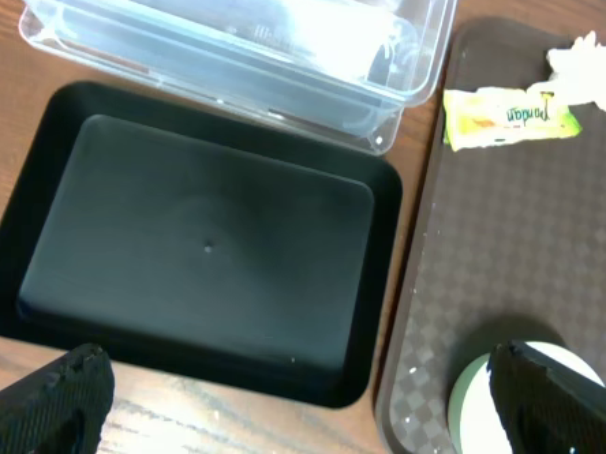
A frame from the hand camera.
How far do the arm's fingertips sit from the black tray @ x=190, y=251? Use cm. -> 26.2 cm
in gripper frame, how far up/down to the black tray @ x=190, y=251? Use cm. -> down: 10.8 cm
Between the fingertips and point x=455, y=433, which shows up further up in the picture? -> the fingertips
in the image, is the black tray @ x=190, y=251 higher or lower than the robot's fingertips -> higher
